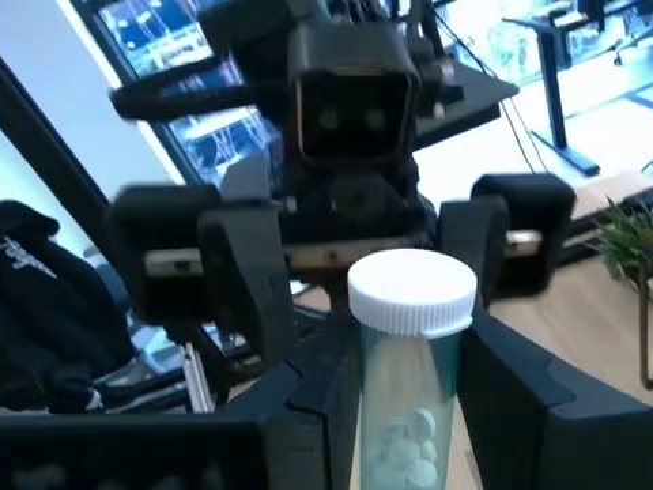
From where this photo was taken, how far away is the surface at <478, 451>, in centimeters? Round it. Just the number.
8

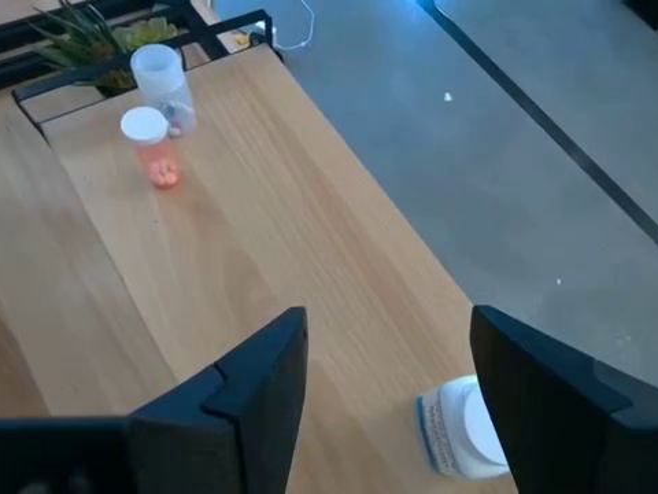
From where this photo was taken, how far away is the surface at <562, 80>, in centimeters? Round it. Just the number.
188

